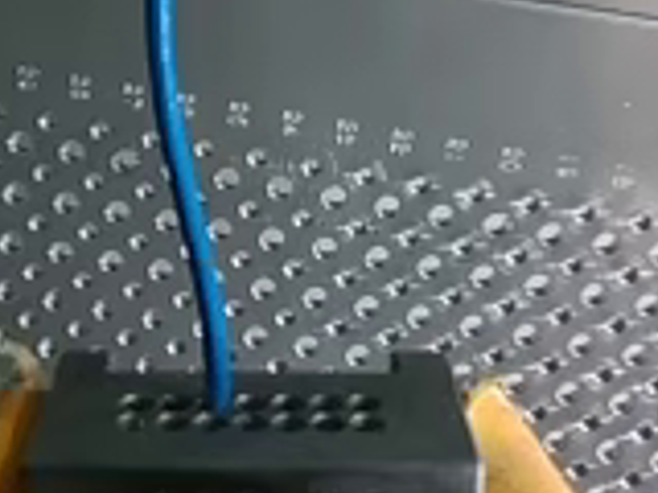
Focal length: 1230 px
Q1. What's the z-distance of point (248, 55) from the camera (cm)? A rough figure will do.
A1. That's 45 centimetres.

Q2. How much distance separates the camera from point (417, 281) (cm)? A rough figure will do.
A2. Somewhere near 47 centimetres.

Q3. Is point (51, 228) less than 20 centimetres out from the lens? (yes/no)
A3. no

